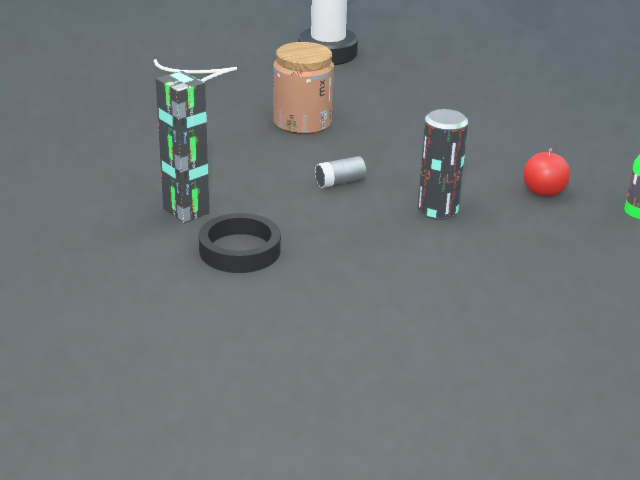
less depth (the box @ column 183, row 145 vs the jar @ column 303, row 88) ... box
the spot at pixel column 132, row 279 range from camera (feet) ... 4
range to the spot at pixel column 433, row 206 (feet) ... 4
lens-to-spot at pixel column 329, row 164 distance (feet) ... 5
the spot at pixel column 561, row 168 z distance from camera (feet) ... 4
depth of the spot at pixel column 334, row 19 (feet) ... 6
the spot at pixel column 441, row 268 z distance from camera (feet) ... 4
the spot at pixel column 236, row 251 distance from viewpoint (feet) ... 4
